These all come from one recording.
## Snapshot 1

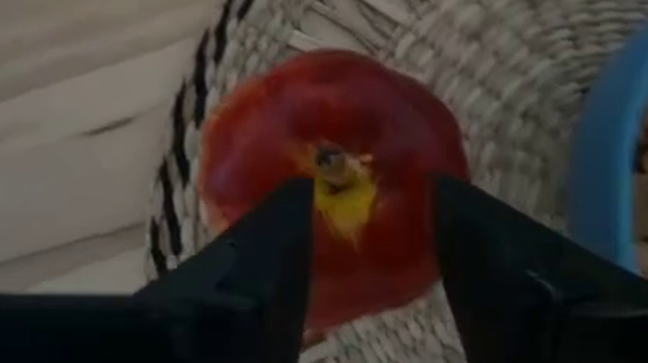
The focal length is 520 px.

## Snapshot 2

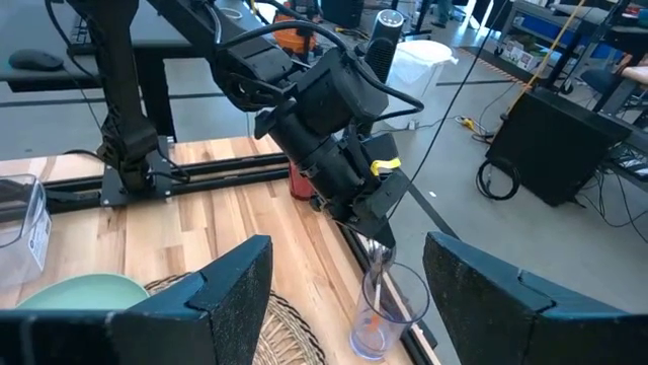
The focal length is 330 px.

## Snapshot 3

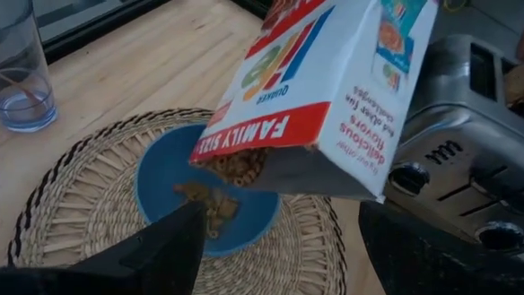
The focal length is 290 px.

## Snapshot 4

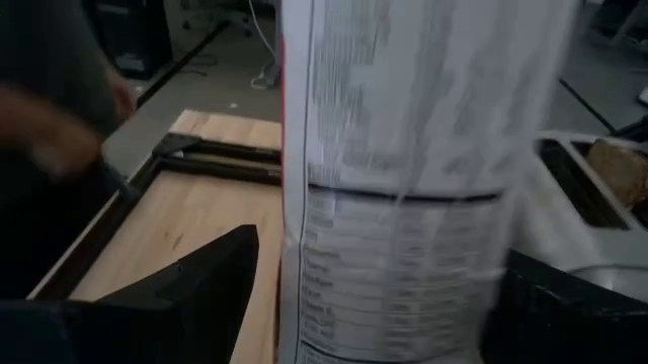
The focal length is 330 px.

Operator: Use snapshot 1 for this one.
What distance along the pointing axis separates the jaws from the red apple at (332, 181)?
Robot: 0.2 inches
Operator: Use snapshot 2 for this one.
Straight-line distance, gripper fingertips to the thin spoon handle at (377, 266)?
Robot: 13.7 inches
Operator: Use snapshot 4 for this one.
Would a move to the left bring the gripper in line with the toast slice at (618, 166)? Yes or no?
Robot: no
